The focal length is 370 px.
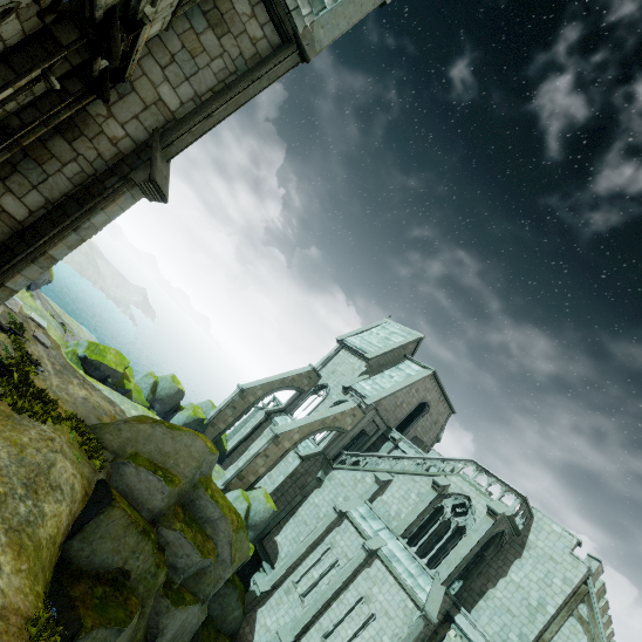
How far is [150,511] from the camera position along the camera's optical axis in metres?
15.5

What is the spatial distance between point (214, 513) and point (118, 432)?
19.7 ft

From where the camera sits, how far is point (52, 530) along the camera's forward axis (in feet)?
35.7

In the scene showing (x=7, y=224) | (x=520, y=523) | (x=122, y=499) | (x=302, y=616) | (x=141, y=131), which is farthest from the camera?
(x=520, y=523)

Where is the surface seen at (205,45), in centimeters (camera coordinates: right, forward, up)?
(-296, 970, 700)

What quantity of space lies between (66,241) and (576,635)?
2716 centimetres

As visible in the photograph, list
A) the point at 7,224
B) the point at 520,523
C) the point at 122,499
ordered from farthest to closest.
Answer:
the point at 520,523 → the point at 122,499 → the point at 7,224

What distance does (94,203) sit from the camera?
29.7ft

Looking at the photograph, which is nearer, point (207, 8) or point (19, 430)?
point (207, 8)

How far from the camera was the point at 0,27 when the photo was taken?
4361 millimetres

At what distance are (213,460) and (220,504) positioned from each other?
212cm

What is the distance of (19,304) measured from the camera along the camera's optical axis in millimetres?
20602

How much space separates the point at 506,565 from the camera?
21.1 m

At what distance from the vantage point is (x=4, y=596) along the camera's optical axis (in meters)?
7.81

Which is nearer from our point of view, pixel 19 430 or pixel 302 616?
pixel 19 430

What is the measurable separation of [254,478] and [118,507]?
13.7m

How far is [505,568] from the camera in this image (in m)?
21.0

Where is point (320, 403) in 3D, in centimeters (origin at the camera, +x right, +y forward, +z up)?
(-11, 3243, -729)

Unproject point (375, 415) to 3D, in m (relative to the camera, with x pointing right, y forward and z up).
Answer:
(4.29, 29.90, -7.62)

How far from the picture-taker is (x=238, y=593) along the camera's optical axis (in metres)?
20.2

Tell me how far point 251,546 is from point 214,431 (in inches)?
462

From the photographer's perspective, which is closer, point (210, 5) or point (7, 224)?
point (7, 224)

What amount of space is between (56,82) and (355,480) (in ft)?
86.4
